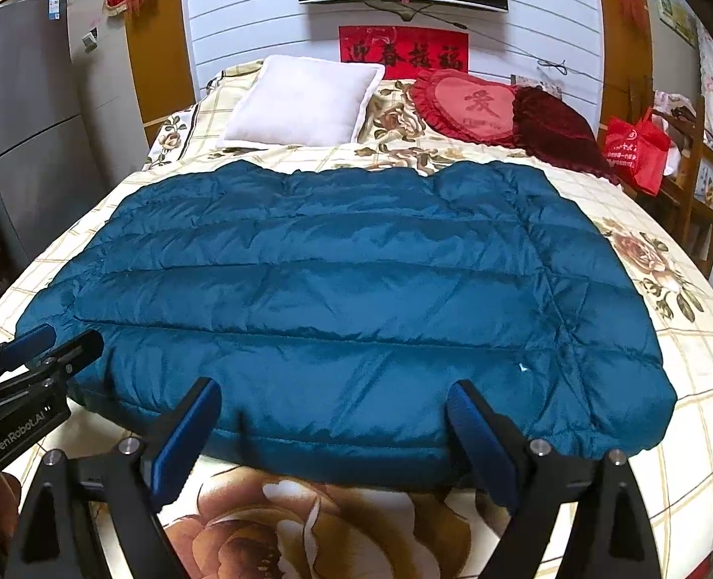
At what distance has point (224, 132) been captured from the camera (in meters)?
0.753

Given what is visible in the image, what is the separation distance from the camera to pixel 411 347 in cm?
15.3

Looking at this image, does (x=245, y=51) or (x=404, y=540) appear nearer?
(x=404, y=540)

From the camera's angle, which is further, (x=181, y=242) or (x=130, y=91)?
(x=130, y=91)

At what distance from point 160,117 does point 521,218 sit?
1511 millimetres

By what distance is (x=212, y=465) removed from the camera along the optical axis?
0.532 feet

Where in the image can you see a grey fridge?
(19, 120)

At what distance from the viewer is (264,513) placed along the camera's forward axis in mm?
141

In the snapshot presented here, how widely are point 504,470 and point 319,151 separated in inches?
29.04

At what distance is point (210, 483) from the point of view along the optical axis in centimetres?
15.2

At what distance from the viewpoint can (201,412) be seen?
8.7 cm

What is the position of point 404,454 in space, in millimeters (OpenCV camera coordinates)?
(23, 77, 127)

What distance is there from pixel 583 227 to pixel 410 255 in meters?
0.156

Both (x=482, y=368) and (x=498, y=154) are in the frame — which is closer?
(x=482, y=368)

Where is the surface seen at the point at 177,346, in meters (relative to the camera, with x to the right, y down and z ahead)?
(-0.104, 0.033, 0.155)

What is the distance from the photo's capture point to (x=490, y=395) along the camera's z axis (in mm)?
132

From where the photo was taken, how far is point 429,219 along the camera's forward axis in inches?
8.69

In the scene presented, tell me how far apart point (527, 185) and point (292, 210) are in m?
0.220
